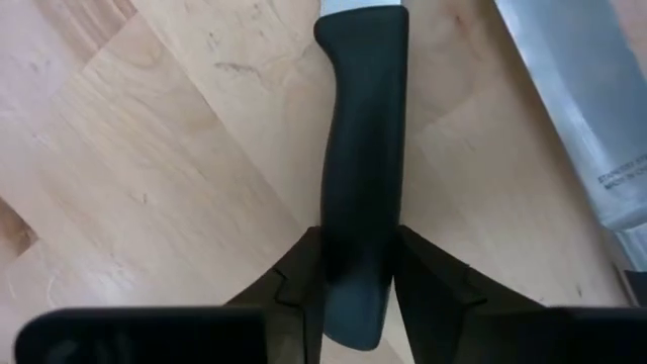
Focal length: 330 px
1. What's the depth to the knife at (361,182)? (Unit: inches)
3.2 in
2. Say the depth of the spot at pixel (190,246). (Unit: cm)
9.6 cm
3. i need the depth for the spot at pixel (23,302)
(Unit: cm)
11.0 cm
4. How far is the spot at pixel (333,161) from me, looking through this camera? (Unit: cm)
8.1 cm
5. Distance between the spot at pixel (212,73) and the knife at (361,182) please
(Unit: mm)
45 mm
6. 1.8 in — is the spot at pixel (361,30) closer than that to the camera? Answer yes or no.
No
